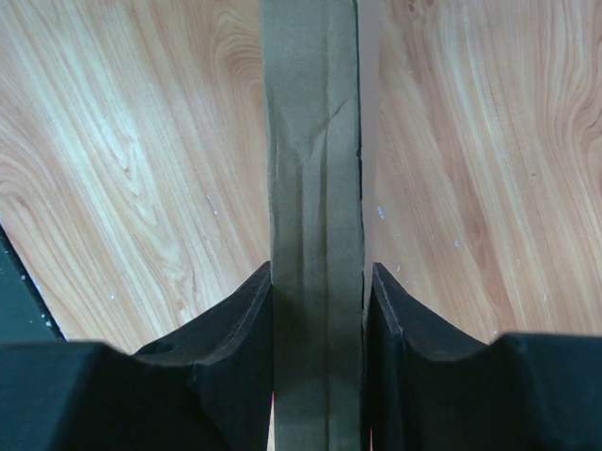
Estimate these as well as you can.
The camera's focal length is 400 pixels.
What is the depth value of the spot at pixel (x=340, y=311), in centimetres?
11.6

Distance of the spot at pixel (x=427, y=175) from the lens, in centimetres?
24.4

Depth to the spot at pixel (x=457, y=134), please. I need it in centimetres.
23.9

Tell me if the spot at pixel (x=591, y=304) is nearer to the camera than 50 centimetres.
yes

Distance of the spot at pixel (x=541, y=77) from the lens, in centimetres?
23.4

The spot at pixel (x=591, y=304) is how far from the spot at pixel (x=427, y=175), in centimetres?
14.8

